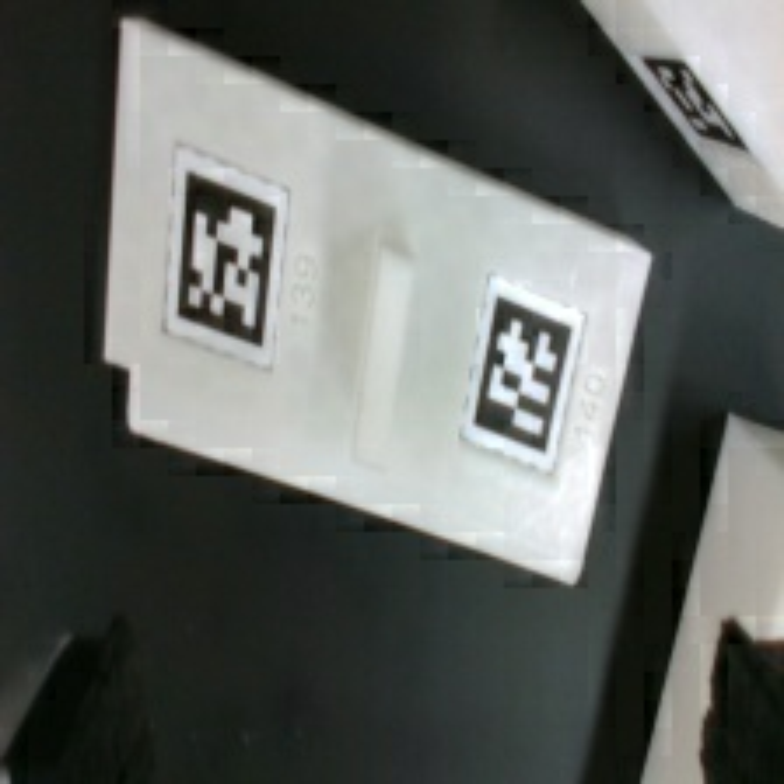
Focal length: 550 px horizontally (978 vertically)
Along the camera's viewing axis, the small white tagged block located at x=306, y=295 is 13 cm out.
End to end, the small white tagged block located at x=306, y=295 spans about 12 cm.
